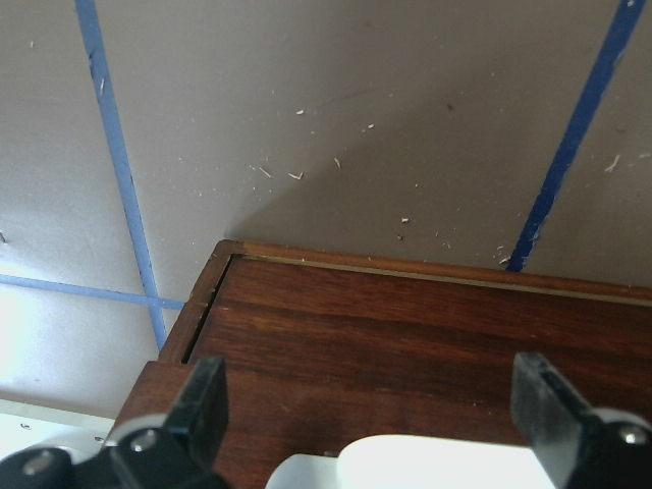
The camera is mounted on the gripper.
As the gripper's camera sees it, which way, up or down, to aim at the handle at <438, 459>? Down, in its own frame.
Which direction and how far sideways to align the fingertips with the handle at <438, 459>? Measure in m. About 0.031 meters right, I think.
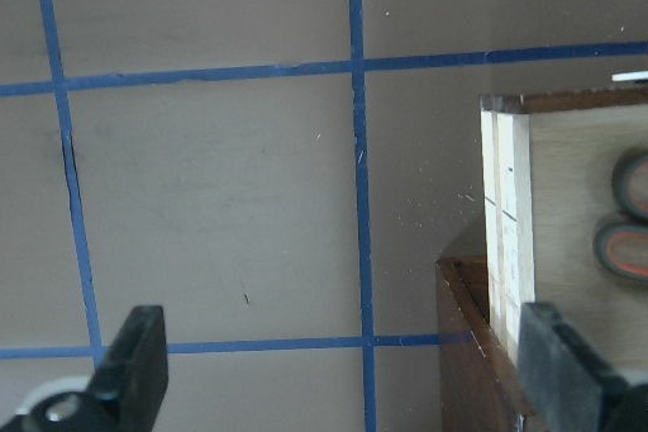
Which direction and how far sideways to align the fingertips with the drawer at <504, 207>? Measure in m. About 0.096 meters right, I think.
